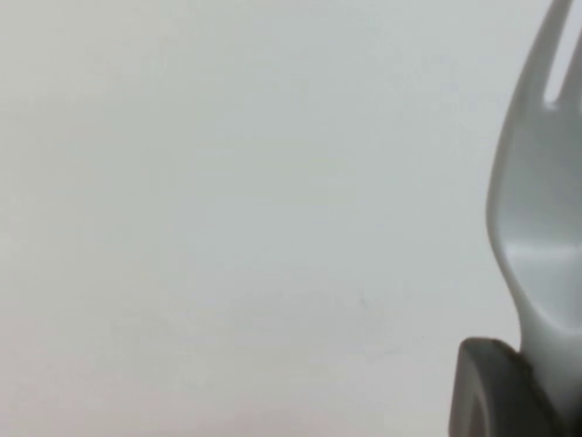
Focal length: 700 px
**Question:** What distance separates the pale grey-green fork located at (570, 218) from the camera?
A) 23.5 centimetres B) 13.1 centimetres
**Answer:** B

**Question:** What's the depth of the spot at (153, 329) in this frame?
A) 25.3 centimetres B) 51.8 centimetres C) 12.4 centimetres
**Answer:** A

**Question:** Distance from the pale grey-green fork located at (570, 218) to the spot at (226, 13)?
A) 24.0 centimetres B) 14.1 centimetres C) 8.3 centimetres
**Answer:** B

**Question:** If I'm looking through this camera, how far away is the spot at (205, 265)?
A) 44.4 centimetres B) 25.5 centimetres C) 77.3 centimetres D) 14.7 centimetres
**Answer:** B

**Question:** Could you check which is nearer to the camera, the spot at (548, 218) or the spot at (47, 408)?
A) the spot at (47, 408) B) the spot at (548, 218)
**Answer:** B

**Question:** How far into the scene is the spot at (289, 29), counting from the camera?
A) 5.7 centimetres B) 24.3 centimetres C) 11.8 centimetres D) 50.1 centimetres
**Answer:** B

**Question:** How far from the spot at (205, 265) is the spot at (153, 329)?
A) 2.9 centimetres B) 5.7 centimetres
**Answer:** A

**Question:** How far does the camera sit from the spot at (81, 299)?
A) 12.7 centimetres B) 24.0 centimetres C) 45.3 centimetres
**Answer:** B

